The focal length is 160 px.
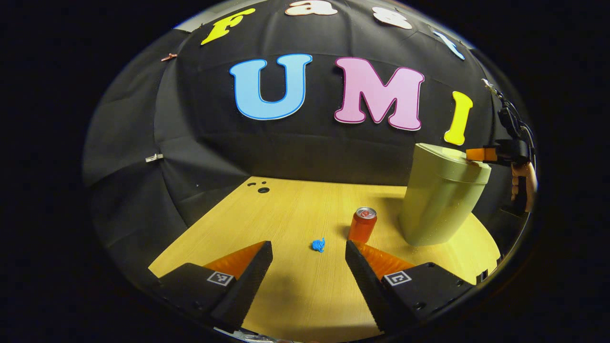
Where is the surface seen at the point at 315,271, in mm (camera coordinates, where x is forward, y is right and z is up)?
(287, 23, -248)

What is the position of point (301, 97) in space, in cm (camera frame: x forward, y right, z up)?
(48.0, -1.1, 32.1)

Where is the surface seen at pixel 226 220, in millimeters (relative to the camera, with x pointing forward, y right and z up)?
(453, -270, -171)

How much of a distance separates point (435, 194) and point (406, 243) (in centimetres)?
20.4

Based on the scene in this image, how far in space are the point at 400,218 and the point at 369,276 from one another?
0.450m

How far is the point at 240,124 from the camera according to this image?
0.566 meters

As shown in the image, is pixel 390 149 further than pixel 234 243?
Yes

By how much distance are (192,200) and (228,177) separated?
267 mm

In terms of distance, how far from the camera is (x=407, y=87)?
1.225ft

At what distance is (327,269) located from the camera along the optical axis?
0.946 ft

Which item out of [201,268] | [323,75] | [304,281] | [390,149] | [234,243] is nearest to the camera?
[201,268]

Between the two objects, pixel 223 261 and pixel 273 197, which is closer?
pixel 223 261

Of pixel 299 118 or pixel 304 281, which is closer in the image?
pixel 304 281

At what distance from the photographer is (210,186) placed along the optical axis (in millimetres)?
723

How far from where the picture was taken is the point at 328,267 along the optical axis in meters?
0.296

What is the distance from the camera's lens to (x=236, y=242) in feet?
1.186

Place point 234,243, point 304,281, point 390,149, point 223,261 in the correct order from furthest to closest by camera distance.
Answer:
1. point 390,149
2. point 234,243
3. point 304,281
4. point 223,261

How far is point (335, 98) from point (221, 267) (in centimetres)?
57.6

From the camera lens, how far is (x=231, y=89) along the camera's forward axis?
1.553 ft

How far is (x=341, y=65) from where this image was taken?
389mm

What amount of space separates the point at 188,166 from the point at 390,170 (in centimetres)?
97.9

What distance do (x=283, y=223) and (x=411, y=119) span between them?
2.063 ft

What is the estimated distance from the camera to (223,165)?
697 mm
